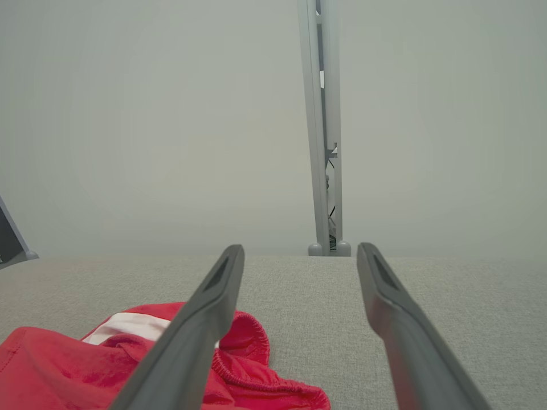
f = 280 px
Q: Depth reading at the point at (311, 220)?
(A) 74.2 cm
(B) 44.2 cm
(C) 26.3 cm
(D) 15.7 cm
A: (A)
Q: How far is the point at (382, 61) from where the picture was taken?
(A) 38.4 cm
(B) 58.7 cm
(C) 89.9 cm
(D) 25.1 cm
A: (B)
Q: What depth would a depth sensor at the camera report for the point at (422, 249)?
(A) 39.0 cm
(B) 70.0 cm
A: (B)
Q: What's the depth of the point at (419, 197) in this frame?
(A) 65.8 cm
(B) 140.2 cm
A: (A)
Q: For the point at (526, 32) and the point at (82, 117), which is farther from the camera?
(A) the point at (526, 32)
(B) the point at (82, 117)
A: (B)
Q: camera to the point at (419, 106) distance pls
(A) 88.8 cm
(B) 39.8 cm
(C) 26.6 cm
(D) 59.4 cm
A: (D)
